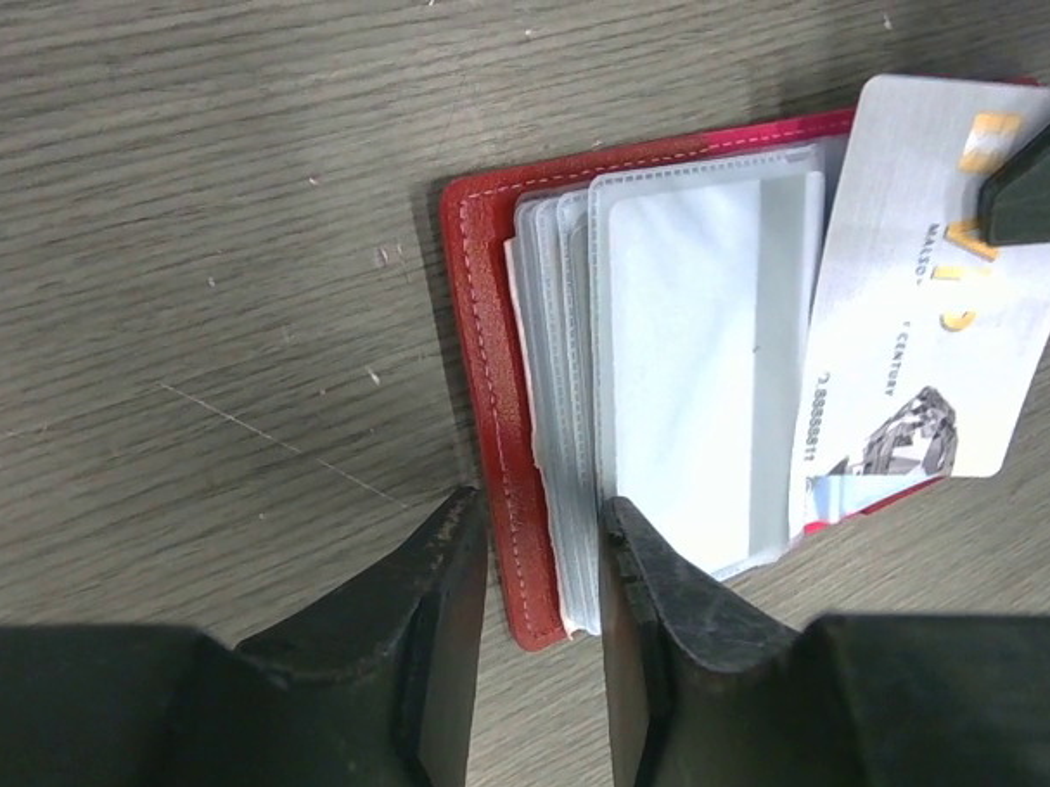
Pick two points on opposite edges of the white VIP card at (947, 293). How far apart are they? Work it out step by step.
Actual size ≈ 8.6 cm
Edge pixels: (923, 473), (977, 84)
Size in pixels = √((977 − 923)² + (473 − 84)²) = 393 px
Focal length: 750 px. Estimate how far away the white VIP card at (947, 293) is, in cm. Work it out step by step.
Distance from the camera = focal length × actual size / size in pixels = 750 × 8.6 / 393 = 16.4 cm
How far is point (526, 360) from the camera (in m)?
0.144
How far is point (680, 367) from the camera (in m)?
0.150
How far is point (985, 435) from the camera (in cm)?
17.7
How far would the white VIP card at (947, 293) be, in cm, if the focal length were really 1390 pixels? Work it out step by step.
Distance from the camera = focal length × actual size / size in pixels = 1390 × 8.6 / 393 = 30.4 cm
